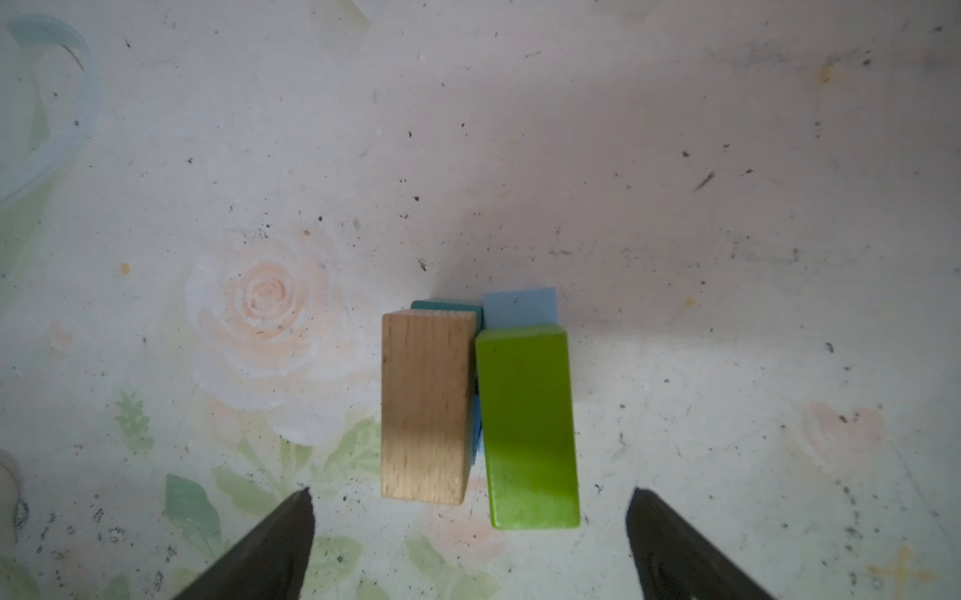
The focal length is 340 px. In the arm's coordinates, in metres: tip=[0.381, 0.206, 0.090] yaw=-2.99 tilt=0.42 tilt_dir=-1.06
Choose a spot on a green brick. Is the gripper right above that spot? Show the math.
Green brick: at (522, 355)
Spot straight below the gripper: (476, 472)
Error right in the picture ≈ 0.015 m
Error up in the picture ≈ 0.037 m
Picture right, in the arm's axes = (cos(yaw), sin(yaw)) = (cos(-2.99), sin(-2.99)) = (-0.989, -0.151)
Picture up, in the arm's axes = (-sin(yaw), cos(yaw)) = (0.151, -0.989)
Move = error right * picture right + error up * picture up = 0.015 * (-0.989, -0.151) + 0.037 * (0.151, -0.989) = (-0.009, -0.039) m
Target = tip + move = (0.381, 0.206) + (-0.009, -0.039) = (0.372, 0.167) m
Distance to move = sqrt((-0.009)^2 + (-0.039)^2) = 0.040 m
Lined up (within 0.02 m)? 0.040 >= 0.02, so no
